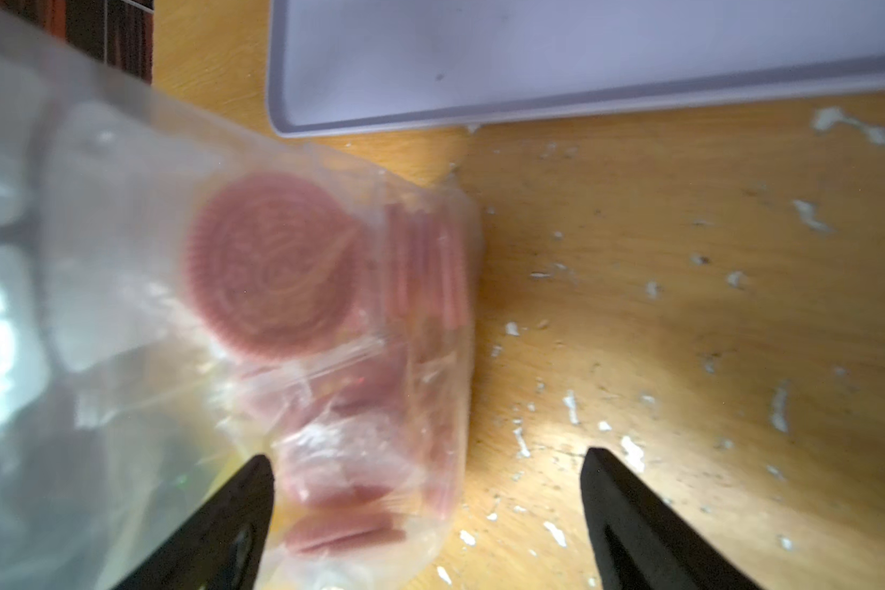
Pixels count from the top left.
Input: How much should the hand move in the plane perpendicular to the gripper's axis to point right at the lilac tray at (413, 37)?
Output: Left 6 mm, up 105 mm.
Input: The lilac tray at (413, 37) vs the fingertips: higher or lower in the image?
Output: Higher.
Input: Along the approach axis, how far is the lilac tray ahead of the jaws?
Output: 161 mm.
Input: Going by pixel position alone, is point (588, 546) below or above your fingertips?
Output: Below.
